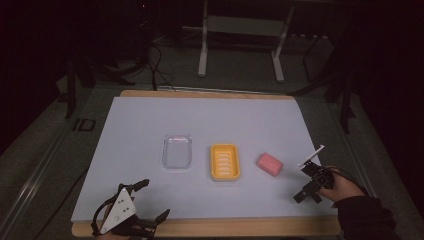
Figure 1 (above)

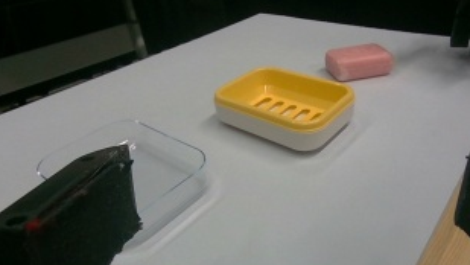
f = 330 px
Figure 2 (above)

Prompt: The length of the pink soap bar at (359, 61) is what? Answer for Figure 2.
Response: Around 0.086 meters

